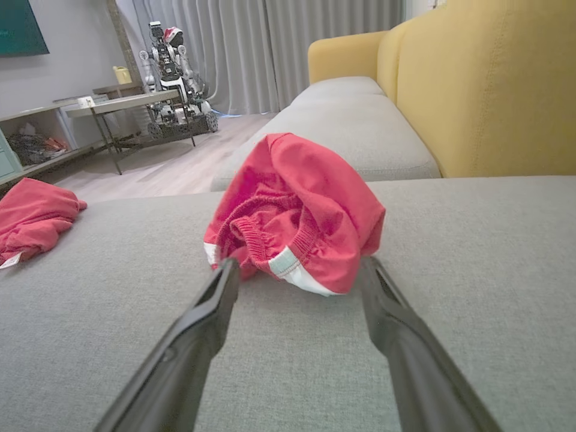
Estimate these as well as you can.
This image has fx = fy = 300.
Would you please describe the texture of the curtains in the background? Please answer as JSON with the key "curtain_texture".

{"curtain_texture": "vertical folds"}

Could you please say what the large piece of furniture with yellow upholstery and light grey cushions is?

It is a sofa.

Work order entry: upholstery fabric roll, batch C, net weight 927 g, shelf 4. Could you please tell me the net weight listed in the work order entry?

927 g

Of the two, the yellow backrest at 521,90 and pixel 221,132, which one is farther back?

pixel 221,132

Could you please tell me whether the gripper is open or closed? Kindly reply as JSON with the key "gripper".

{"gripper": "open"}

